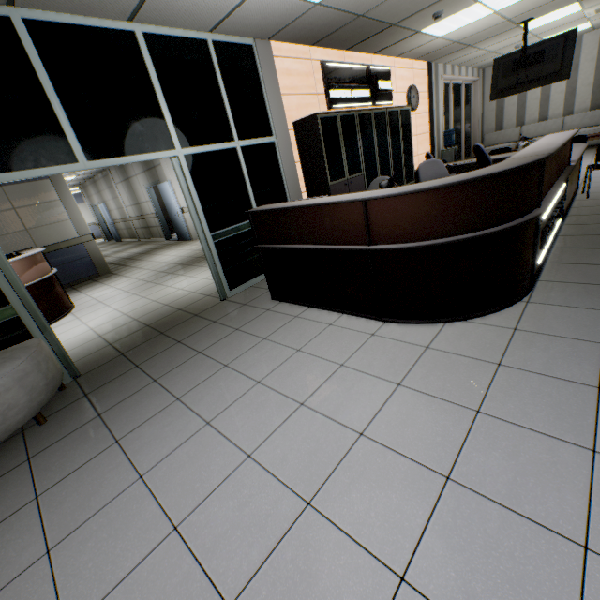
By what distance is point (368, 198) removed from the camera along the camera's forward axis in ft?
7.88

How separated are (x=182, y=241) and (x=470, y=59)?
10.9 meters

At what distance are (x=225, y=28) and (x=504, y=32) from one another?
7.07 metres

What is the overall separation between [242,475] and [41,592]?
3.32ft

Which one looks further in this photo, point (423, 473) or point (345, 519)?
point (423, 473)

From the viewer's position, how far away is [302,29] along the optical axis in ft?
14.1

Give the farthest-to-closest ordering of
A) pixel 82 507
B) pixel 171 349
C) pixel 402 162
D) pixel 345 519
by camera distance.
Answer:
pixel 402 162
pixel 171 349
pixel 82 507
pixel 345 519

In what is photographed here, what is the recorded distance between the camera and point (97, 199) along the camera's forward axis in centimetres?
1611

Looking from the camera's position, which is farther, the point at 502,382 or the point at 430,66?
the point at 430,66

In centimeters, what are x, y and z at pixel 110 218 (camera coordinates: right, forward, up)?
(-972, 1536, 415)

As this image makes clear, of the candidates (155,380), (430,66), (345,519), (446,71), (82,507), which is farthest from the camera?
(446,71)

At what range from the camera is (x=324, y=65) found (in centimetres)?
525

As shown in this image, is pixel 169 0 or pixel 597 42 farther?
pixel 597 42

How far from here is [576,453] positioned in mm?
1464

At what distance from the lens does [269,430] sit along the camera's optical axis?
2014 mm

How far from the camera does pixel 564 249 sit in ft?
11.5

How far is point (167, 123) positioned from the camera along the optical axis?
3.60 metres

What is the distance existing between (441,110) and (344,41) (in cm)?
538

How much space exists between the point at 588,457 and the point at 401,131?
265 inches

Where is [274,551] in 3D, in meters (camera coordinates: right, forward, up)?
(-0.12, 1.37, -1.15)

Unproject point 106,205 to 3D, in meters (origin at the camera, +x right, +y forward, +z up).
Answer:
(-10.04, 15.55, 4.89)

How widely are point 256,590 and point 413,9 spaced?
6.79m

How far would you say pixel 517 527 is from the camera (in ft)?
4.11
